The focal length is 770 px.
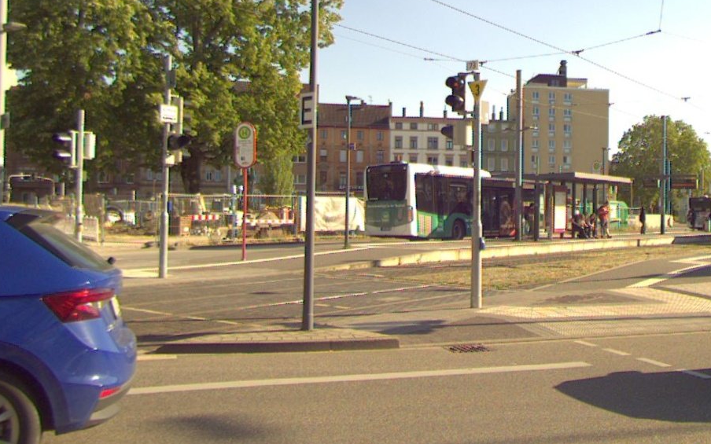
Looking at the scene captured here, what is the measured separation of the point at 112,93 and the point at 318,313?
35241 millimetres

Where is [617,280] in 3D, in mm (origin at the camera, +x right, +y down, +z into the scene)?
(5089, 1104, 14566)

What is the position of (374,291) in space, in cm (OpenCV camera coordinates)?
(36, 118, 1377)

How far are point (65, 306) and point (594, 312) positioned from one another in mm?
8204

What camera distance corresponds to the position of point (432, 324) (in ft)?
32.3

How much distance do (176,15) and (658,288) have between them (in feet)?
141

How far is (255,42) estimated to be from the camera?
151ft

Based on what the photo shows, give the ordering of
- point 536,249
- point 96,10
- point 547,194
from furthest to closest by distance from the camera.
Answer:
point 96,10, point 547,194, point 536,249

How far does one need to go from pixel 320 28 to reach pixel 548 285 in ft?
144

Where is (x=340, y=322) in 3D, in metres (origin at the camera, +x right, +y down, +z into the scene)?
(-0.16, 1.16, 9.48)

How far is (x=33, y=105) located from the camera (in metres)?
46.7

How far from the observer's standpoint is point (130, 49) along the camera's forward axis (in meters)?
43.2

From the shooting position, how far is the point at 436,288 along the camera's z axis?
47.1 ft

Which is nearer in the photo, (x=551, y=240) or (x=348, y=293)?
(x=348, y=293)

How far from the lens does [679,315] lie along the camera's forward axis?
34.2 feet

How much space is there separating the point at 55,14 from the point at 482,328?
3999cm

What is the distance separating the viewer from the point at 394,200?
3077 centimetres

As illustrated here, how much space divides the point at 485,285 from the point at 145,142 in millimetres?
36138

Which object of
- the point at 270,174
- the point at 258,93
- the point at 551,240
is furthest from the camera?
the point at 270,174

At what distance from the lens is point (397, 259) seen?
2136 centimetres

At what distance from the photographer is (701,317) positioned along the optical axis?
10353 mm

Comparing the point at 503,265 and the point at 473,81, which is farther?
the point at 503,265

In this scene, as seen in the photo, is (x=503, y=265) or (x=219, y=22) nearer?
(x=503, y=265)
